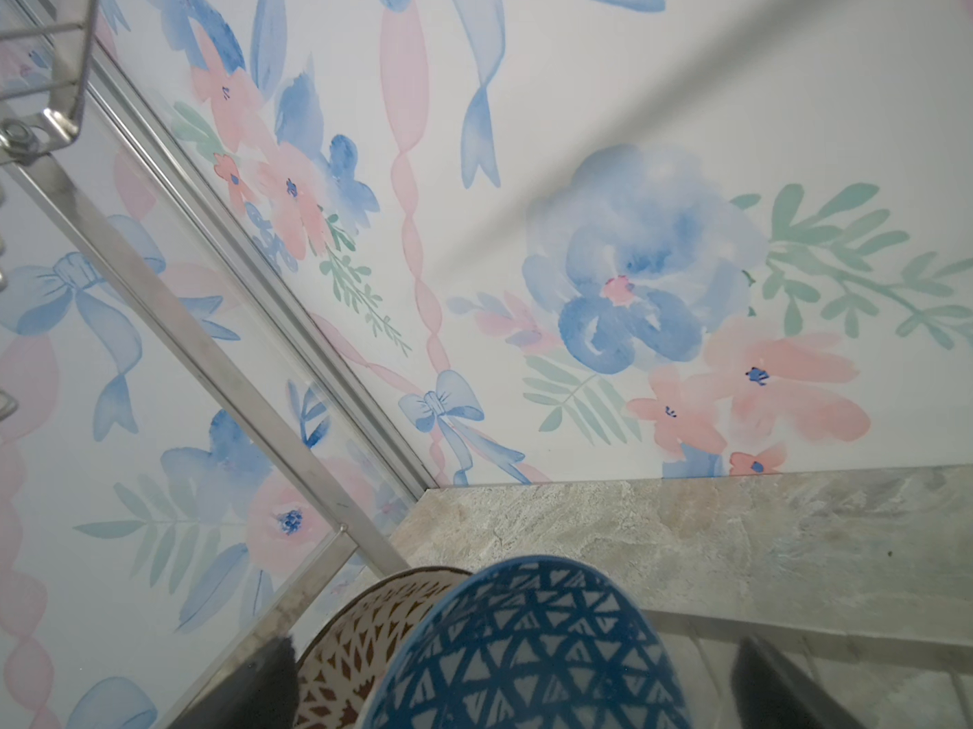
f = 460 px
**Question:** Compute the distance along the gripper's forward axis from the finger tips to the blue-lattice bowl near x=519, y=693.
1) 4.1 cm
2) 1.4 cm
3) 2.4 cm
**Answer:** 1

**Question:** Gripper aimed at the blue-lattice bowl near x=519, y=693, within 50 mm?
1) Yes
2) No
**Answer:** 2

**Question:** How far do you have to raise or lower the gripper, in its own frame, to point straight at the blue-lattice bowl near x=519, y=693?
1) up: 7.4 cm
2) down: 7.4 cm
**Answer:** 2

